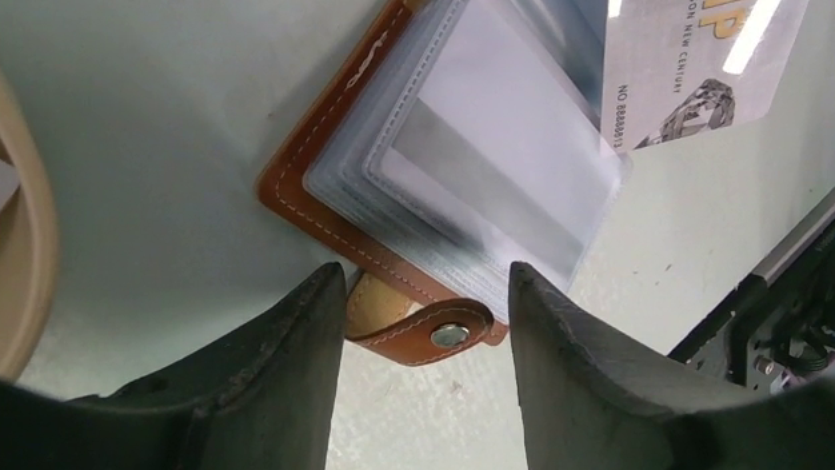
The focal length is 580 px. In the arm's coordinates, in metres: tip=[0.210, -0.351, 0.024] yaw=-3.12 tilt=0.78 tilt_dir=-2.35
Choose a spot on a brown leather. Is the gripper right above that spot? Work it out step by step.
Brown leather: at (398, 342)
Going straight down, the gripper lands at: (425, 273)
Error right in the image ≈ -0.012 m
Error up in the image ≈ -0.014 m
Image right, in the arm's axes = (cos(yaw), sin(yaw)) = (cos(-3.12), sin(-3.12)) = (-1.000, -0.022)
Image up, in the arm's axes = (-sin(yaw), cos(yaw)) = (0.022, -1.000)
Move = error right × image right + error up × image up = -0.012 × (-1.000, -0.022) + (-0.014) × (0.022, -1.000) = (0.012, 0.014) m
Target = tip + move = (0.210, -0.351) + (0.012, 0.014) = (0.222, -0.337) m
Distance to move = √(0.012² + 0.014²) = 0.018 m
Lined up (within 0.02 m)? 0.018 < 0.02, so yes
